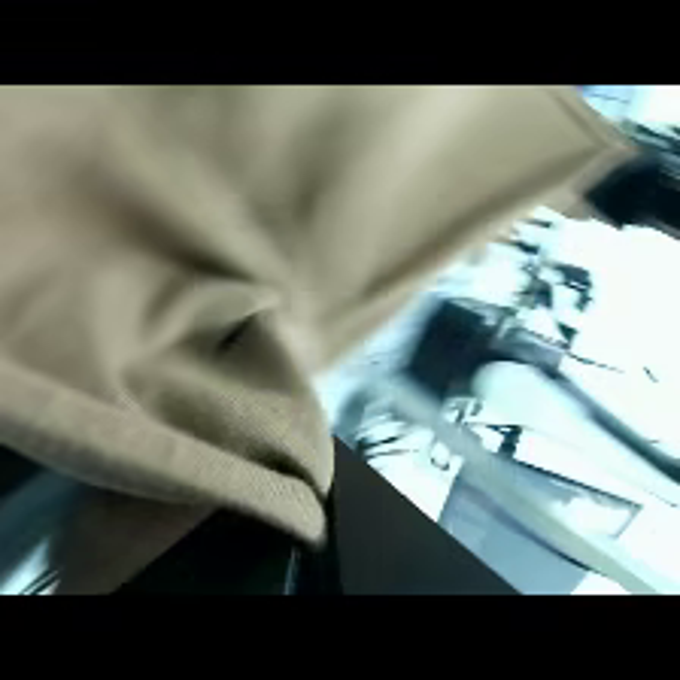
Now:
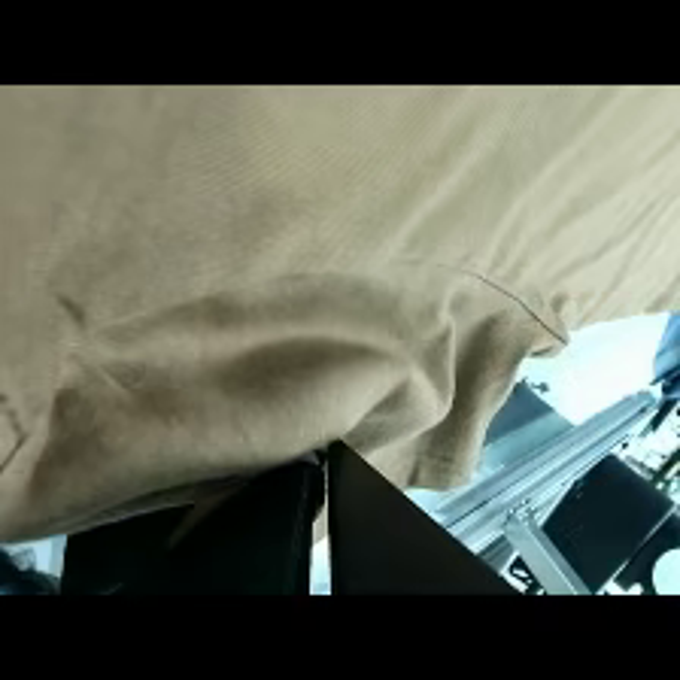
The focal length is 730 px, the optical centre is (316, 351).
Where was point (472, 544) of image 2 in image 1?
[320, 400]
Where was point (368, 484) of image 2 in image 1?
on the gripper
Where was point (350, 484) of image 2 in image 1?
on the gripper
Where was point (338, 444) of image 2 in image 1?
moved
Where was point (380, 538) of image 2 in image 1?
on the gripper
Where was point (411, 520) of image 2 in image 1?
on the gripper
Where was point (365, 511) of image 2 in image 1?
on the gripper
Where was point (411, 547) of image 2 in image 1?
on the gripper
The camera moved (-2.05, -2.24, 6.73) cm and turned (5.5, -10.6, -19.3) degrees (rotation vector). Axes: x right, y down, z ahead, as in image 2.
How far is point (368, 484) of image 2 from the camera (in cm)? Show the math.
Match in image 1: it moves with the camera, so can't triangulate
Depth by eye: about 14.5 cm
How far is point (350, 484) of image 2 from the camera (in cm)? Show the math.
Match in image 1: it moves with the camera, so can't triangulate
Depth by eye: about 14.6 cm
